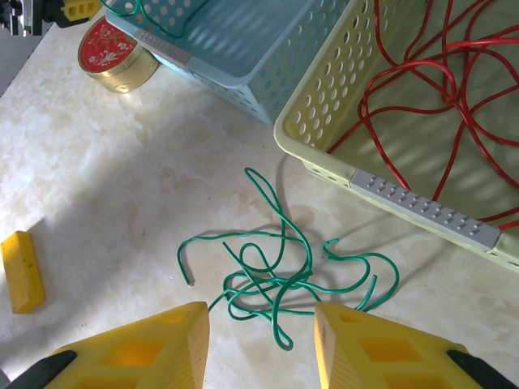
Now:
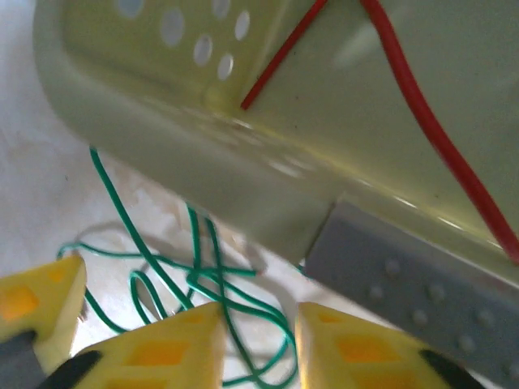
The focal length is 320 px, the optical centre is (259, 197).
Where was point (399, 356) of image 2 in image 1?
on the gripper
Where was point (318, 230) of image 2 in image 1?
[354, 173]
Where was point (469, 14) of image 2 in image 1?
[412, 140]
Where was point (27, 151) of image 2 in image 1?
[188, 184]
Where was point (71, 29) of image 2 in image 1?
[286, 125]
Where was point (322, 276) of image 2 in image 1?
[355, 183]
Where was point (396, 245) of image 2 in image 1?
[373, 175]
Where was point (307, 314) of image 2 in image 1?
on the gripper
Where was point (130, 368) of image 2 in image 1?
on the gripper
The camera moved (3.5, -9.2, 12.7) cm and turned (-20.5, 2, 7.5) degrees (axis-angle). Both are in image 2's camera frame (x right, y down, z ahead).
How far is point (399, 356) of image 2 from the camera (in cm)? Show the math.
In image 1: it moves with the camera, so can't triangulate
Estimated depth ≈ 6.3 cm
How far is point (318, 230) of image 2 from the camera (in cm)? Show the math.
In image 1: (354, 173)
Lens distortion: small
Without the rotation = (354, 173) rotated by (20.5, -2, -7.5) degrees = (339, 37)
Parallax in y = 37 - 230 = -193 px
Pixels from centre = 37 - 197 = -160 px
Depth = (focal length · move down - pixels from centre · move ahead) / parallax = (320 · (-9.2) - (-160) · 12.7) / (-193) = (-2944 - (-2032)) / (-193) = -912 / (-193) = 4.7 cm
